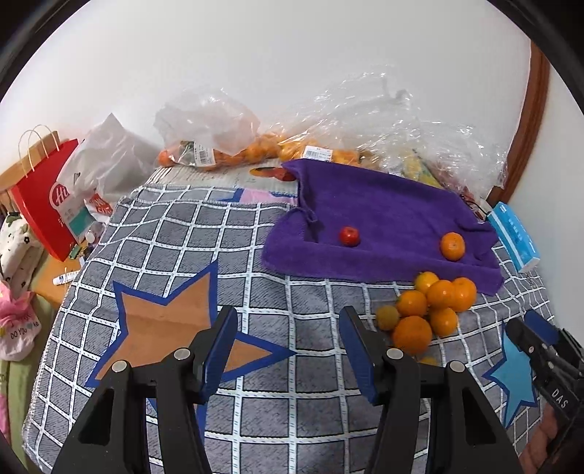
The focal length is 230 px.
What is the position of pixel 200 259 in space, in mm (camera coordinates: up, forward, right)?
(-7, 240, -99)

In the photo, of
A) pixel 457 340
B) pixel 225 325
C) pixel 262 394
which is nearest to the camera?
pixel 225 325

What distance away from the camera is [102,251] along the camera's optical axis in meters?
0.22

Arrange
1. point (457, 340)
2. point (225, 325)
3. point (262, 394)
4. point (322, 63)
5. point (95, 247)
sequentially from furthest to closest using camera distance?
point (322, 63)
point (95, 247)
point (457, 340)
point (262, 394)
point (225, 325)

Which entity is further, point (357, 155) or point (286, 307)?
point (357, 155)

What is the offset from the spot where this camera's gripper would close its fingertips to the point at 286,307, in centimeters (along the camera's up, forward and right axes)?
(-1.6, 7.9, -0.1)

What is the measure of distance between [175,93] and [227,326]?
524 mm

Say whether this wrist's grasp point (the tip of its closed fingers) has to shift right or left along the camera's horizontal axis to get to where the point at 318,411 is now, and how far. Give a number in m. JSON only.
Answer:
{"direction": "right", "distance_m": 0.024}

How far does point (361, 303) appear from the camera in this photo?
0.729 feet

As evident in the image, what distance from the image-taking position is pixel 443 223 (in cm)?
34.0

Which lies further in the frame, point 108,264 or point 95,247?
point 95,247

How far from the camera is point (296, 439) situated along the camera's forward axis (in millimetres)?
127

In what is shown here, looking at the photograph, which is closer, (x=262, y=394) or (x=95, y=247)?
(x=262, y=394)

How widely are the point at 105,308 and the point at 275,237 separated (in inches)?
8.00

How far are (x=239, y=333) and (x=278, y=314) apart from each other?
4.0 centimetres

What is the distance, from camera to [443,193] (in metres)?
0.36

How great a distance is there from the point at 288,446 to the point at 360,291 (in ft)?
0.56

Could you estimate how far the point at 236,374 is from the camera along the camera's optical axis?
0.16m

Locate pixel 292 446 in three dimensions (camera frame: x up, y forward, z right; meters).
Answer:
(-0.146, 0.123, 0.003)

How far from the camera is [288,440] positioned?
12.7 cm

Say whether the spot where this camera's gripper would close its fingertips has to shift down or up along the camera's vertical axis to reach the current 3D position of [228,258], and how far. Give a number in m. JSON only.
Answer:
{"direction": "up", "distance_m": 0.029}

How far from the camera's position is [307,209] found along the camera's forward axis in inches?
10.47

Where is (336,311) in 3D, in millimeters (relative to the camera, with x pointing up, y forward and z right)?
(-57, 215, 48)

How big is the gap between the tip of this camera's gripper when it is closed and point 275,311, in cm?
7.5

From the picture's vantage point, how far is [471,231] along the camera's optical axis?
306 millimetres

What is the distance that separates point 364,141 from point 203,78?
0.37 meters

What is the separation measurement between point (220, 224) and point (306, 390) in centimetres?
21.9
